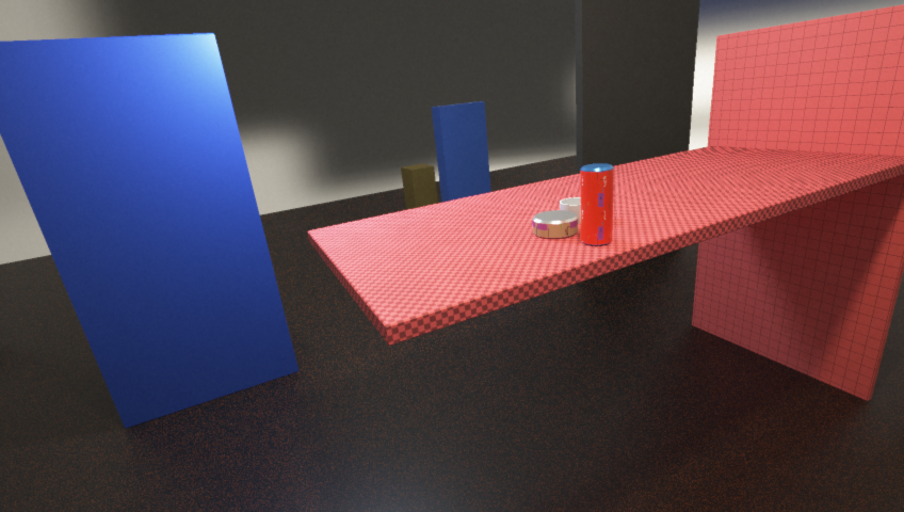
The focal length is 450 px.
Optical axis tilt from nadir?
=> About 70 degrees
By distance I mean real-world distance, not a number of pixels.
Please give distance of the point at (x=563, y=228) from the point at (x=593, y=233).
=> About 7 centimeters
